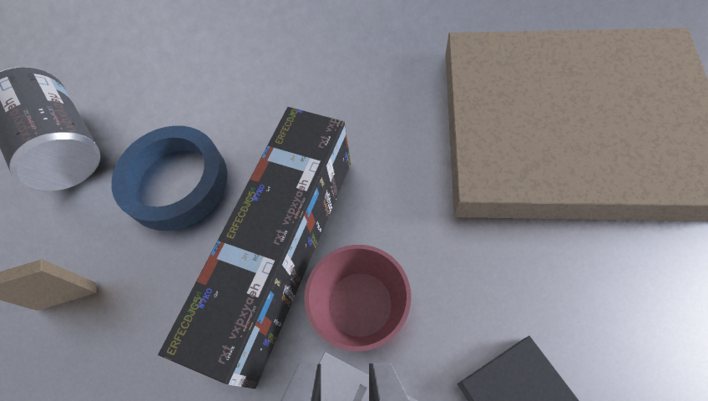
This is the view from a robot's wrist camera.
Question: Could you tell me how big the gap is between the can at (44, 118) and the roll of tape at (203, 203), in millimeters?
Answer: 24

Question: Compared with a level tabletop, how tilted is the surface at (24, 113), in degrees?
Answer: 10

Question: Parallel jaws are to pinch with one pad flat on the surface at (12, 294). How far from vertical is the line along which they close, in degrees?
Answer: 90

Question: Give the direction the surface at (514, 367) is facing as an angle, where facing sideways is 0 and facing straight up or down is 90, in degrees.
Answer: 90

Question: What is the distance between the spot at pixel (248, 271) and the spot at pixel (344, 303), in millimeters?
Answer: 93

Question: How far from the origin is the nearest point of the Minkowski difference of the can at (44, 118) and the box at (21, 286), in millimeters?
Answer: 100

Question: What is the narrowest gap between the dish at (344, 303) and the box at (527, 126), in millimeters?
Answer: 76

